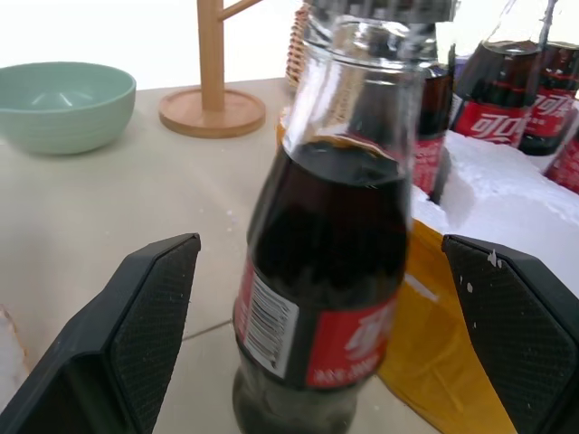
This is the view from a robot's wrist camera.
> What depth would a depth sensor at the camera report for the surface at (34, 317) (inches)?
~8.1 inches.
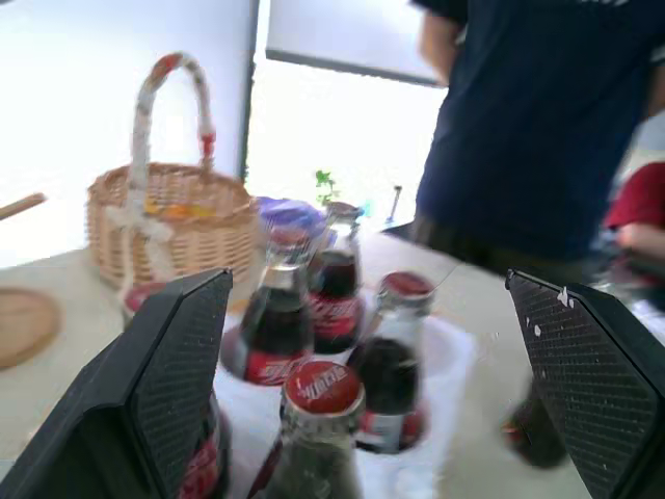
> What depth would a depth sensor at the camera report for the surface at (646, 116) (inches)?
~29.2 inches.
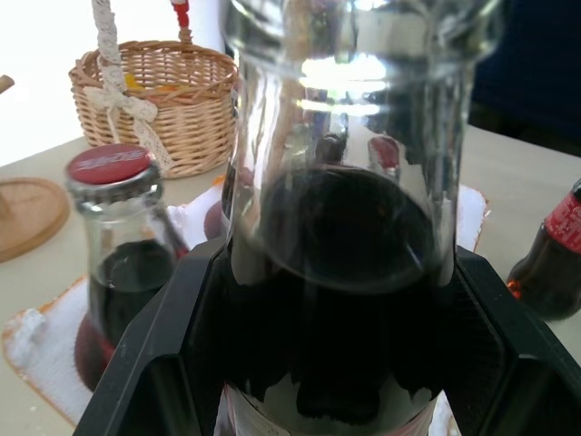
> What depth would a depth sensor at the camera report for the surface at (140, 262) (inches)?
~5.3 inches.
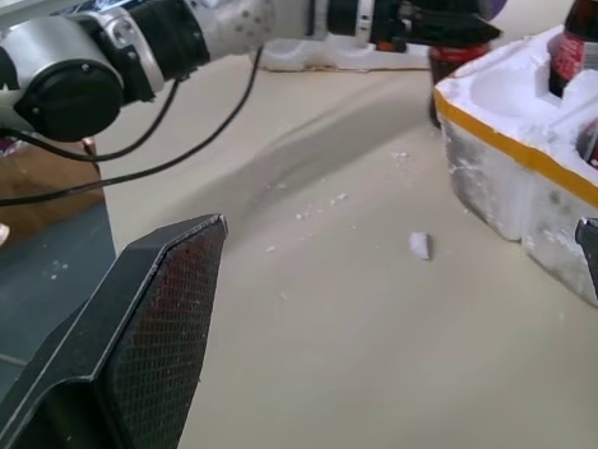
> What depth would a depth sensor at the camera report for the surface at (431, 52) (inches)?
~16.3 inches.
